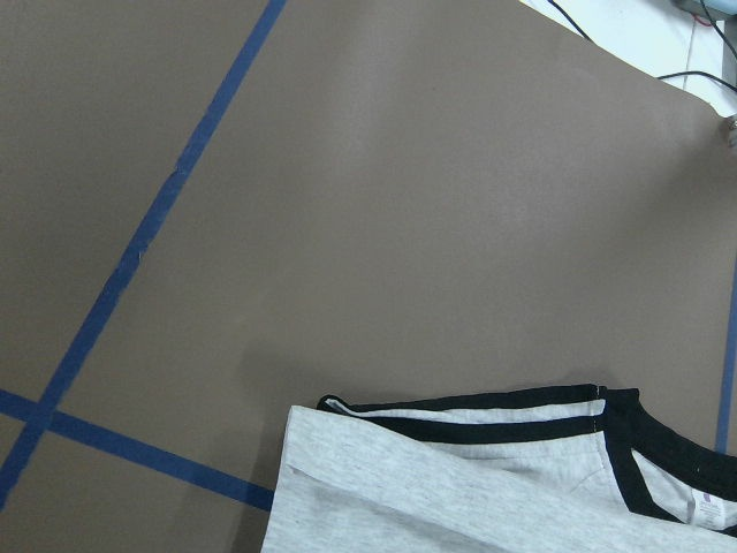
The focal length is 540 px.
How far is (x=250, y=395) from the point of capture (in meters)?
0.287

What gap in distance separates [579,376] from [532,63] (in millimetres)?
235

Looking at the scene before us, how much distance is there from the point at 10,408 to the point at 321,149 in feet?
0.716

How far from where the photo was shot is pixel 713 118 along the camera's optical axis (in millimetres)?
449

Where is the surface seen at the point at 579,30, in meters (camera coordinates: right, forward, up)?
(0.231, 0.585, 0.273)

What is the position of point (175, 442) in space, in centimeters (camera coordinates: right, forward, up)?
(-9.8, 27.1, -8.3)

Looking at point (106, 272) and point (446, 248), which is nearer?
point (106, 272)

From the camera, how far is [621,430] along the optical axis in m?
0.342

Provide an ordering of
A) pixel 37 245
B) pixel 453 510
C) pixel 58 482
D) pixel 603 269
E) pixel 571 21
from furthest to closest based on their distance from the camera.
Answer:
pixel 571 21
pixel 603 269
pixel 453 510
pixel 37 245
pixel 58 482

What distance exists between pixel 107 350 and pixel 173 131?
0.428 feet

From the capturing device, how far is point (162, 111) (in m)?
0.315

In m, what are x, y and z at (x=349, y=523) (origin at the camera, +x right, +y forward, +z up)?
(-0.010, 0.277, -0.126)

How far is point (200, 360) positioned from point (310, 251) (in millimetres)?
87

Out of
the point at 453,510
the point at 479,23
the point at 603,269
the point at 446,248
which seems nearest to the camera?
the point at 453,510

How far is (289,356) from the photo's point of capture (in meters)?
0.299

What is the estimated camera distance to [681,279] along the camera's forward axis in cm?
39.4

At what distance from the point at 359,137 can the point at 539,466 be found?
0.232 m

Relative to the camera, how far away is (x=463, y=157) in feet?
1.205

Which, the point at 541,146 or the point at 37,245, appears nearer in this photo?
the point at 37,245

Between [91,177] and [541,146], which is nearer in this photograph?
[91,177]

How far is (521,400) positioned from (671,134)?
0.868 feet

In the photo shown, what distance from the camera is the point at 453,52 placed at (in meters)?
0.389

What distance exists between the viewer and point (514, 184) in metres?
0.373
